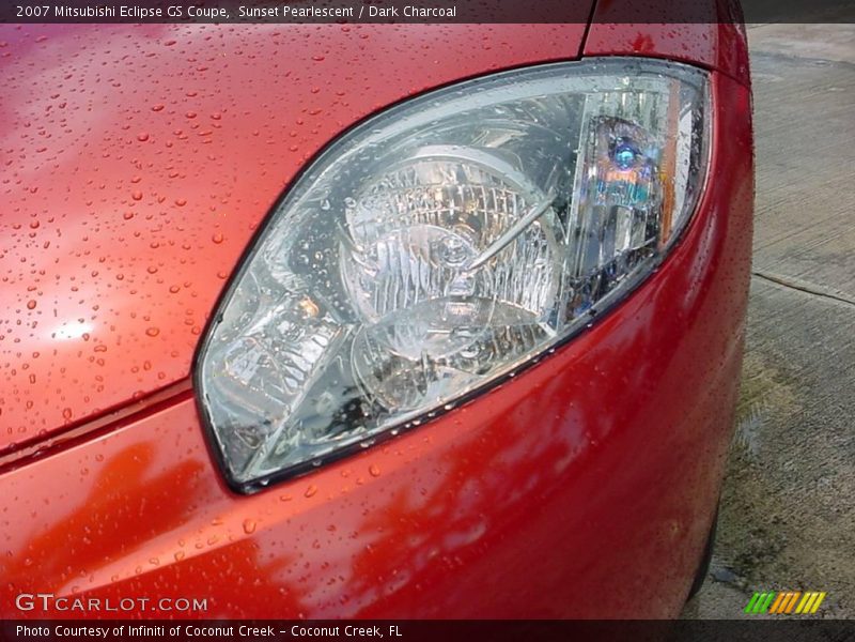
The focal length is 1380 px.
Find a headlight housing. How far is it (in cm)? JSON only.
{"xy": [449, 256], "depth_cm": 109.6}
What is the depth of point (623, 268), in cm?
110.7
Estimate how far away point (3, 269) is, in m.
1.066
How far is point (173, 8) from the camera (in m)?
1.272
